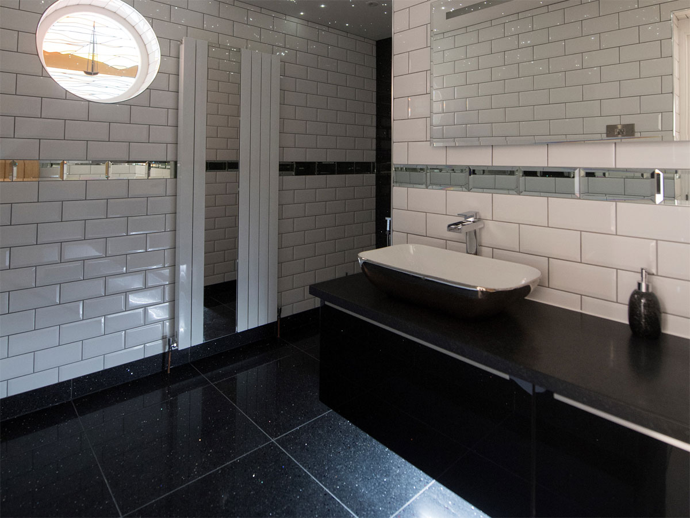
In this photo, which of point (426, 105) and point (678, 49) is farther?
point (426, 105)

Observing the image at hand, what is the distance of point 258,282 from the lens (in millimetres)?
3279

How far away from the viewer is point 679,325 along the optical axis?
4.50ft

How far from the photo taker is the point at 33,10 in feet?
7.29

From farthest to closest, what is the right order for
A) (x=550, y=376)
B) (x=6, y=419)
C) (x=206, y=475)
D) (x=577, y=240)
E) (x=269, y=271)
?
(x=269, y=271) → (x=6, y=419) → (x=206, y=475) → (x=577, y=240) → (x=550, y=376)

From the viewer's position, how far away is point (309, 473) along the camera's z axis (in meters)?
1.93

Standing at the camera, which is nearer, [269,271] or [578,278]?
[578,278]

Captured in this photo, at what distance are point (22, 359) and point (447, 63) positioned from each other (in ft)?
9.11

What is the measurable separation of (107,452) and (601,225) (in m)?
2.45

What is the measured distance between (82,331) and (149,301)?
1.37 feet

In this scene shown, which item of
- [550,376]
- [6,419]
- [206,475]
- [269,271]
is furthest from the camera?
[269,271]

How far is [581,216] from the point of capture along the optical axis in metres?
1.60

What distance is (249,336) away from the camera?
3348 millimetres

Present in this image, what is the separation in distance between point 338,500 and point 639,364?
4.15 feet

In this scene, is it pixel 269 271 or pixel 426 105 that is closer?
pixel 426 105

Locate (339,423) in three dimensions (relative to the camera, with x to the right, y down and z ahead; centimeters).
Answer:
(-3, 92, 233)

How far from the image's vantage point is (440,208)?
2.12m

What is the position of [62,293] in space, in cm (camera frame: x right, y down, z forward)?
(-165, 20, 244)

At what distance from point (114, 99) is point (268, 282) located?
1.62 m

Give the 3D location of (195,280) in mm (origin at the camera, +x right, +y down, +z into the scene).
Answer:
(-1049, 152, 2922)

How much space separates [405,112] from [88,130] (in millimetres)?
1853

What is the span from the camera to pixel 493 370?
50.5 inches

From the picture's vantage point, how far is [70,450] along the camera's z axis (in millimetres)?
2070
